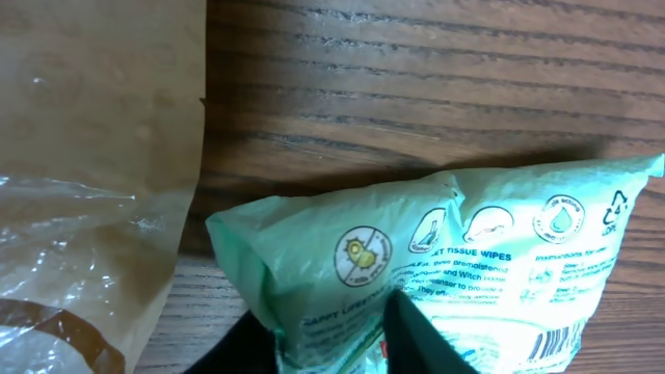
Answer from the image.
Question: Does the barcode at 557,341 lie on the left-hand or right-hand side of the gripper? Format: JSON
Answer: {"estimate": "right"}

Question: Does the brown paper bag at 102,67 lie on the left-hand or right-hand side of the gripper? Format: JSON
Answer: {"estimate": "left"}

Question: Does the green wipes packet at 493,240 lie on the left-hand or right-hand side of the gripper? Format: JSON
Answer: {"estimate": "right"}

